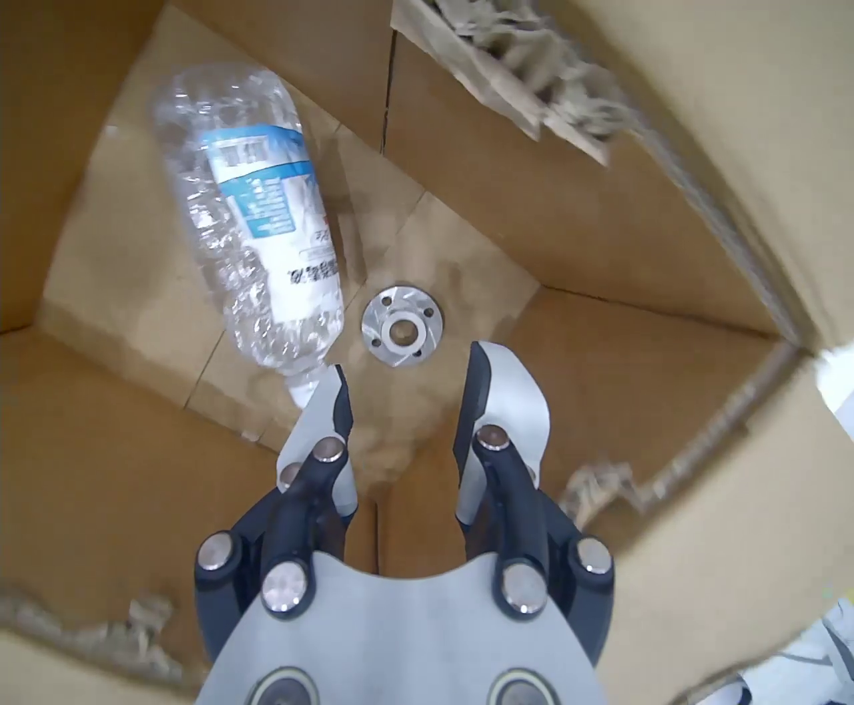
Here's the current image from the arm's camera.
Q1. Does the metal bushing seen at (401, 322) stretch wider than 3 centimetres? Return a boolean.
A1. True

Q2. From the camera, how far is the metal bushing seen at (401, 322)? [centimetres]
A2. Around 23.4 centimetres.

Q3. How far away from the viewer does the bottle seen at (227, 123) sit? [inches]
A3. About 5.7 inches from the camera.

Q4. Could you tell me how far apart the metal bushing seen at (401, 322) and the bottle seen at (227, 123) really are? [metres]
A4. Around 0.147 metres, point to point.

